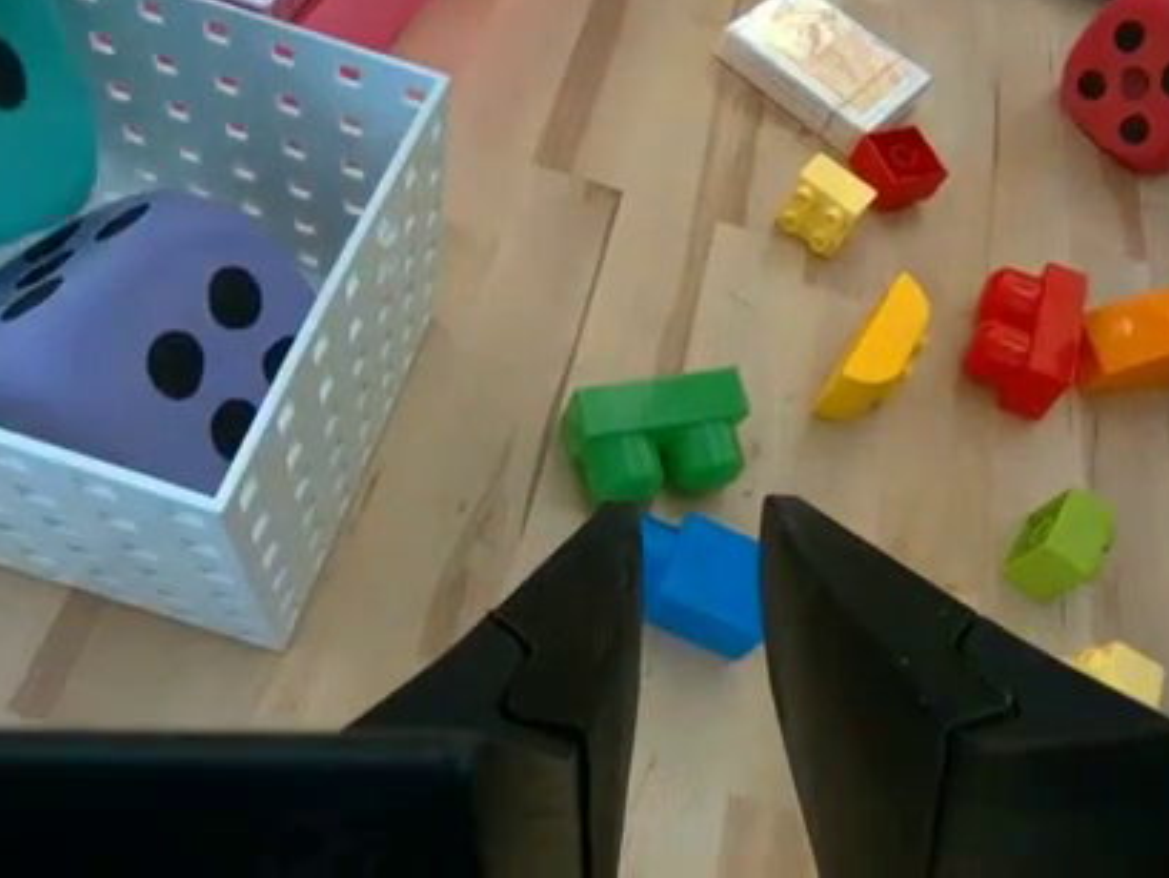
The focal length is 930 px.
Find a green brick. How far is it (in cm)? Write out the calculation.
Pixel: (1061, 544)
Edge pixels: (1036, 599), (1088, 494)
Size in pixels = sqrt((1088 - 1036)^2 + (599 - 494)^2) = 117 px
True size: about 4.5 cm
Depth = focal length * true size / size in pixels = 930 * 4.5 / 117 = 35.8 cm
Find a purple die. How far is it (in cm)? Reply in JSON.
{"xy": [110, 350], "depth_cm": 22.1}
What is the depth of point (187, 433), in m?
0.23
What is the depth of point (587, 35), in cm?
46.9
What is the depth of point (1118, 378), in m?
0.41
